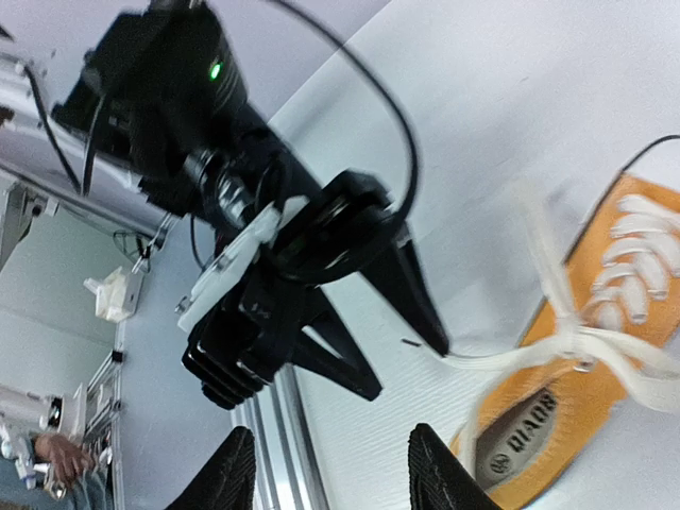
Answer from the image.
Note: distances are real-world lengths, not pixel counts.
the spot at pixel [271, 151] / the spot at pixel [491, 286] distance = 0.167 meters
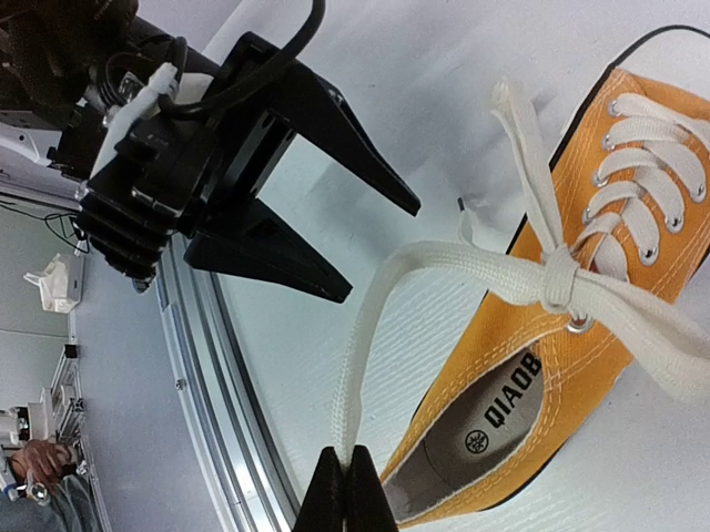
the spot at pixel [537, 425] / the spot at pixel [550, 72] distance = 0.184 meters
